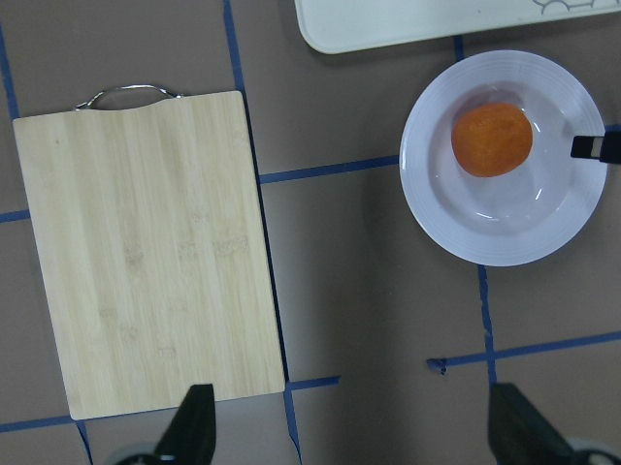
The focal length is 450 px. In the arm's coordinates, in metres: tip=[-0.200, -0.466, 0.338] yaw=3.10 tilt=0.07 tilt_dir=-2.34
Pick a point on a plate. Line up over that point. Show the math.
Plate: at (506, 220)
Spot straight below the gripper: (313, 265)
Gap right in the image ~ 0.213 m
Gap up in the image ~ 0.048 m
Image right, in the arm's axes = (cos(yaw), sin(yaw)) = (cos(3.10), sin(3.10)) = (-0.999, 0.042)
Image up, in the arm's axes = (-sin(yaw), cos(yaw)) = (-0.042, -0.999)
Move = gap right * image right + gap up * image up = 0.213 * (-0.999, 0.042) + 0.048 * (-0.042, -0.999) = (-0.215, -0.039) m
Goal = tip + move = (-0.200, -0.466) + (-0.215, -0.039) = (-0.415, -0.505) m
Length of the move = sqrt((-0.215)**2 + (-0.039)**2) = 0.219 m
Lined up before the move (within 0.02 m)? 0.219 >= 0.02, so no
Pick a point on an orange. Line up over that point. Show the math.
Orange: at (492, 135)
Spot straight below the gripper: (313, 265)
Gap right in the image ~ 0.172 m
Gap up in the image ~ 0.132 m
Image right, in the arm's axes = (cos(yaw), sin(yaw)) = (cos(3.10), sin(3.10)) = (-0.999, 0.042)
Image up, in the arm's axes = (-sin(yaw), cos(yaw)) = (-0.042, -0.999)
Move = gap right * image right + gap up * image up = 0.172 * (-0.999, 0.042) + 0.132 * (-0.042, -0.999) = (-0.177, -0.125) m
Goal = tip + move = (-0.200, -0.466) + (-0.177, -0.125) = (-0.377, -0.591) m
Length of the move = sqrt((-0.177)**2 + (-0.125)**2) = 0.217 m
Lined up before the move (within 0.02 m)? 0.217 >= 0.02, so no
